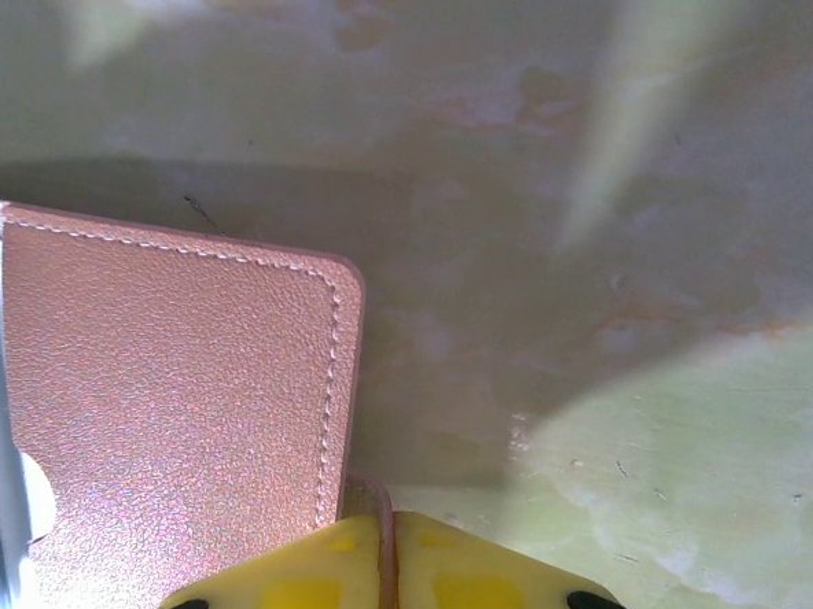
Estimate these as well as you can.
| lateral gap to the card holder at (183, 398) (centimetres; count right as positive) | -3.4 |
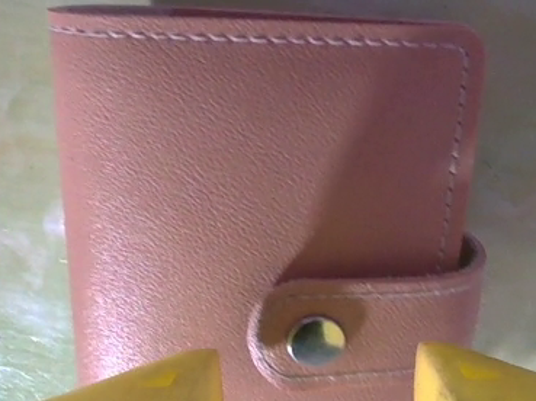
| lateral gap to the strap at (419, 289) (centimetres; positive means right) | +1.7 |
